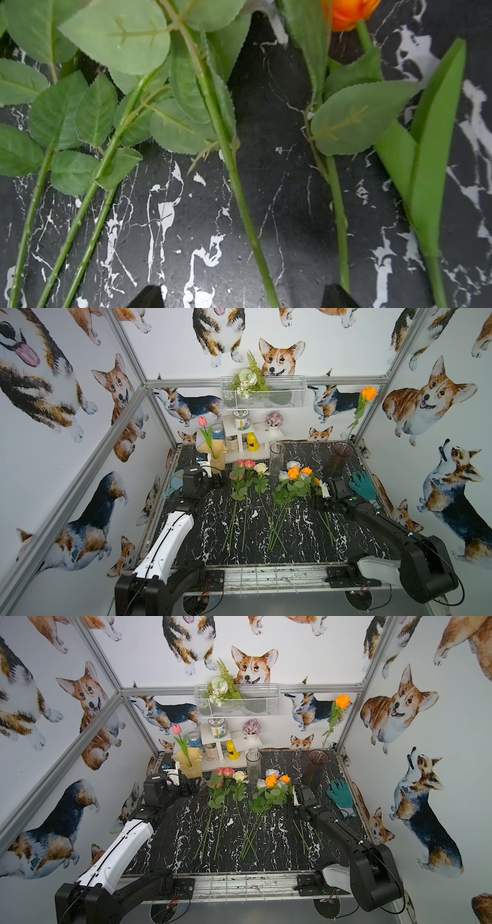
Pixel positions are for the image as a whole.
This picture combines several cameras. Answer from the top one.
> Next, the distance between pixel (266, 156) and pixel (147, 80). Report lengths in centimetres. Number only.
9.4
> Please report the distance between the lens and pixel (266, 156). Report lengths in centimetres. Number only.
16.3
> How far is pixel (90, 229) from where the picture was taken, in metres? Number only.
0.189
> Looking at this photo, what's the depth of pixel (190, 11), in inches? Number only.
4.4
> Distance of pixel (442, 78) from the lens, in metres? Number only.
0.132
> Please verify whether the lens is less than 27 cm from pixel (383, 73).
yes
